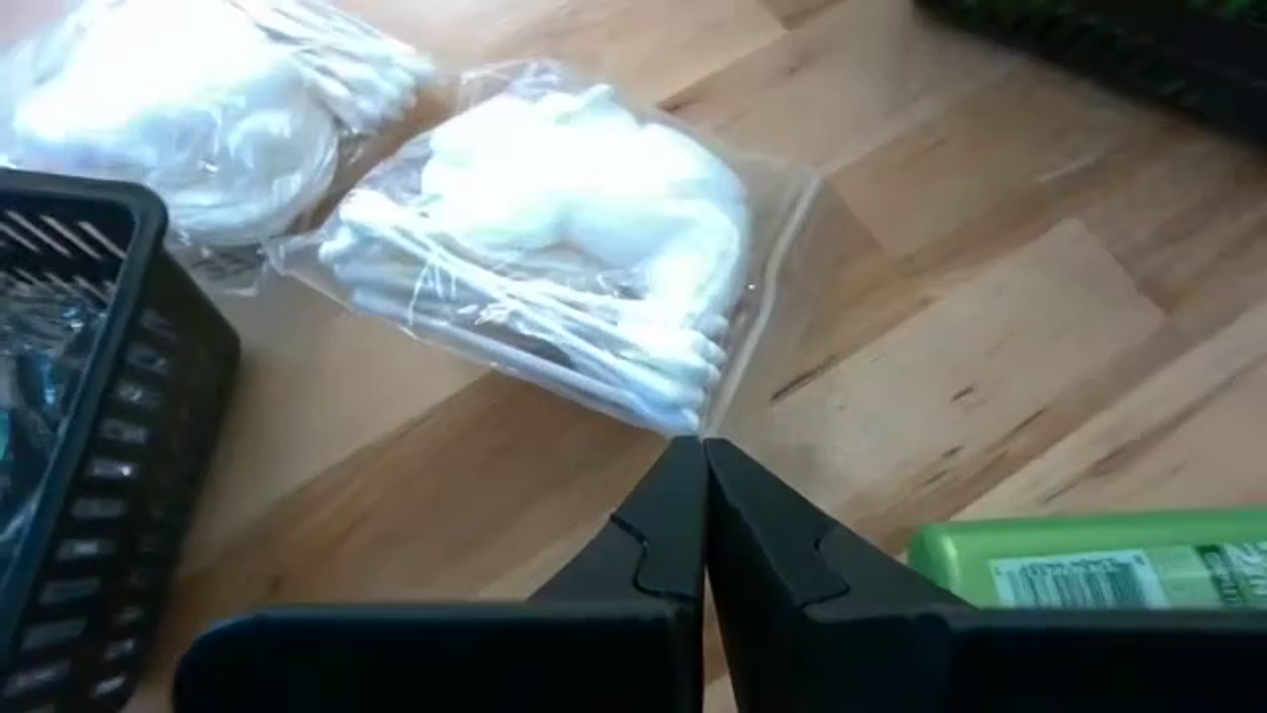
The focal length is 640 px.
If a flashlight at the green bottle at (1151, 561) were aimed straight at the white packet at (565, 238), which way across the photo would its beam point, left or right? Left.
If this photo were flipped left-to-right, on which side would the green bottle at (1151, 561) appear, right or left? Left.
